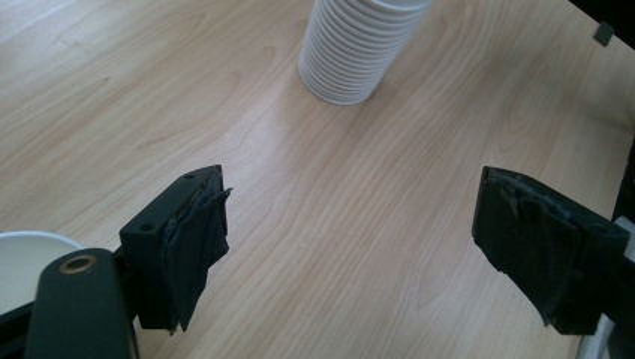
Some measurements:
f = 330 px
> Taking 100 millimeters as the threshold, is the point at (454, 106) beyond it from the camera?
Yes
> Taking 100 millimeters as the threshold, is the point at (274, 151) beyond it from the camera?
Yes
> Taking 180 millimeters as the threshold, is the point at (589, 139) beyond it from the camera?
Yes
> Taking 100 millimeters as the threshold, is the point at (210, 111) beyond it from the camera?
Yes
